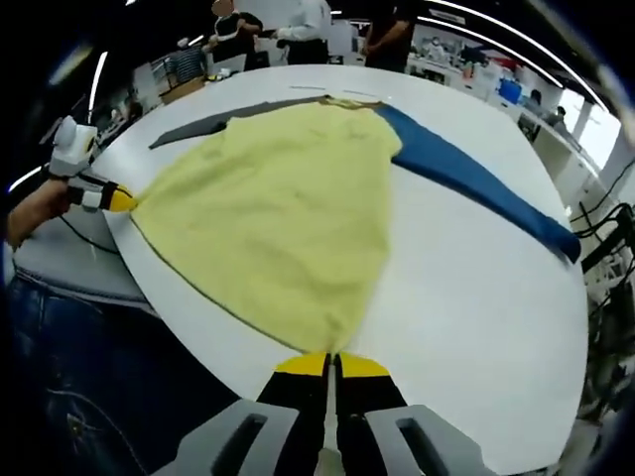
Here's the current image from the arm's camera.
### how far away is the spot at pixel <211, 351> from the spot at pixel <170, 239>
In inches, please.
approx 5.2 inches

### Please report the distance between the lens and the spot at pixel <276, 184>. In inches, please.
8.1 inches.

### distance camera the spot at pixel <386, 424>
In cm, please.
Roughly 4.7 centimeters.

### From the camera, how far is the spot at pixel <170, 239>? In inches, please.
Around 7.0 inches.

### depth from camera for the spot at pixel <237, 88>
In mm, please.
554 millimeters.

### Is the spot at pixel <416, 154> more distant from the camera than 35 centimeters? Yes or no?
no

